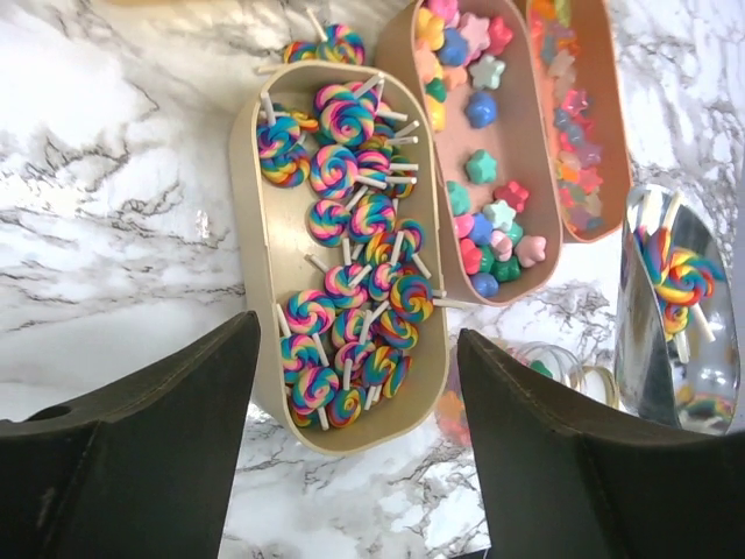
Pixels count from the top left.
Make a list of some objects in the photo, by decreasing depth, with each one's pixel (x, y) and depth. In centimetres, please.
1. orange plastic container: [596, 72]; 35.4 cm
2. colorful star bead: [516, 196]; 31.7 cm
3. beige plastic container: [517, 138]; 31.6 cm
4. colorful star bead: [506, 271]; 31.6 cm
5. colorful star bead: [498, 213]; 31.4 cm
6. colorful star bead: [481, 168]; 30.3 cm
7. colorful star bead: [485, 73]; 30.3 cm
8. colorful star bead: [499, 34]; 28.5 cm
9. rainbow lollipop: [395, 381]; 26.2 cm
10. rainbow lollipop: [382, 363]; 25.3 cm
11. rainbow lollipop: [328, 220]; 24.9 cm
12. rainbow lollipop: [342, 44]; 24.8 cm
13. rainbow lollipop: [346, 407]; 24.6 cm
14. rainbow lollipop: [333, 174]; 24.3 cm
15. beige plastic container: [275, 242]; 24.0 cm
16. rainbow lollipop: [311, 312]; 23.7 cm
17. rainbow lollipop: [291, 169]; 23.6 cm
18. rainbow lollipop: [299, 353]; 22.9 cm
19. rainbow lollipop: [317, 387]; 22.7 cm
20. rainbow lollipop: [276, 136]; 21.4 cm

